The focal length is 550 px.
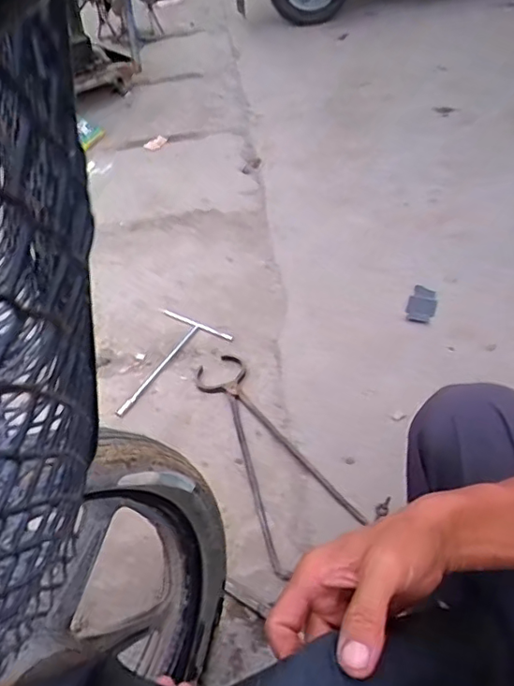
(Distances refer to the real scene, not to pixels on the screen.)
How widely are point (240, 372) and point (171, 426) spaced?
0.18 m

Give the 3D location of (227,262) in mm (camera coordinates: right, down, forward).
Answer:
(-74, -206, 1408)

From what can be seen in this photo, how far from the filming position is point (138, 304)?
1308mm

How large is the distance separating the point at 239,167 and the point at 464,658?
60.17 inches

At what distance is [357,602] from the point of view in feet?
1.09

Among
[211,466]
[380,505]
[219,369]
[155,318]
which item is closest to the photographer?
[380,505]

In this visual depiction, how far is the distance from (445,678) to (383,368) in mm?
790

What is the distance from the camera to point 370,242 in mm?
1344

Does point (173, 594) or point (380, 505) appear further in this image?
point (380, 505)

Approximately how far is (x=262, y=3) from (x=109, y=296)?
1585mm

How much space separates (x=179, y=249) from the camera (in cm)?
146.2

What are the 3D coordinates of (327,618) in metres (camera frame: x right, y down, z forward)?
(0.048, 0.189, 0.377)

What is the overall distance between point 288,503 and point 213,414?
0.766ft

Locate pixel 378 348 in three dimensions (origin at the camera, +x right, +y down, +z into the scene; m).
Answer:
(0.250, 0.012, 1.133)

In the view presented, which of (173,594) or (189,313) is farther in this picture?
(189,313)

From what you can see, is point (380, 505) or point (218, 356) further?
point (218, 356)

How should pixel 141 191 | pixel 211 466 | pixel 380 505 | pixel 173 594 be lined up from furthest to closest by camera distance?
pixel 141 191, pixel 211 466, pixel 380 505, pixel 173 594

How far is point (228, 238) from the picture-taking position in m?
1.49

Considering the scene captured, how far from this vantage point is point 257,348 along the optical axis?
1.19 meters

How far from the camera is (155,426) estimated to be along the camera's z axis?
1074mm

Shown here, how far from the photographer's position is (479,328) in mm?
1116

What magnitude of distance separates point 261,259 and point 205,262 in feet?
0.49

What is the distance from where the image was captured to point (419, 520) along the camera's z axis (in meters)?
0.39
